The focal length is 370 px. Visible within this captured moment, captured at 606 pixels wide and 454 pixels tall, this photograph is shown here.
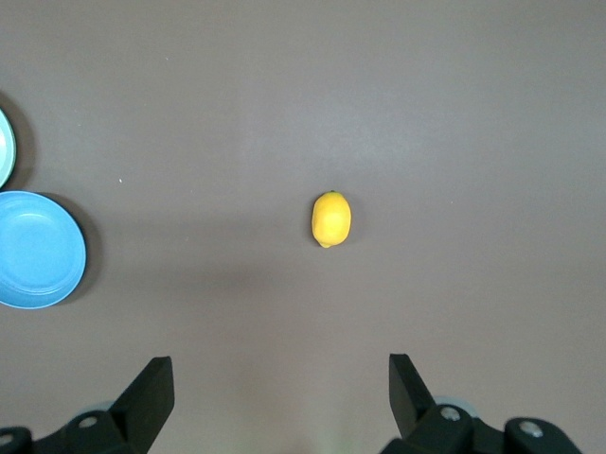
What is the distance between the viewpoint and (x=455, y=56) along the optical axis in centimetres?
58.3

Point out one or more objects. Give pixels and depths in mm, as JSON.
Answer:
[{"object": "lemon", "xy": [331, 218], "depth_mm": 560}]

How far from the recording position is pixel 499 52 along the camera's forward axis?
1.915ft

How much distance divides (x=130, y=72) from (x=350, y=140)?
36.8cm

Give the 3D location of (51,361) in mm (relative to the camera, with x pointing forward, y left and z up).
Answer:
(654, 457, -241)

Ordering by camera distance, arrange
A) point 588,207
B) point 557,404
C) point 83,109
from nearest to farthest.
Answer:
point 83,109 → point 588,207 → point 557,404

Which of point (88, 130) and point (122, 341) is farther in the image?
point (122, 341)

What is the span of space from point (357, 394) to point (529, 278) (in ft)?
1.233

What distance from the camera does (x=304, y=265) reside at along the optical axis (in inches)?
25.00

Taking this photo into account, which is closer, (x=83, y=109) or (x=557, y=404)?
(x=83, y=109)

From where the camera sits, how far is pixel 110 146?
595mm

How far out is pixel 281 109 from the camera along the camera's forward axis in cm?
59.1

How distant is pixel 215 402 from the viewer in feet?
2.212

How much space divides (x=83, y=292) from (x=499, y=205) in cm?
73.5

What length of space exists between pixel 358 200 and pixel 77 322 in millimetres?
538

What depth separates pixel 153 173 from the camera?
1.980 feet

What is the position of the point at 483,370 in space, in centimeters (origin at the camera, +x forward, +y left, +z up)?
(67.5, -33.1, -26.4)

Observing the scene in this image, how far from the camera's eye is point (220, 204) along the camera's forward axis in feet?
2.016
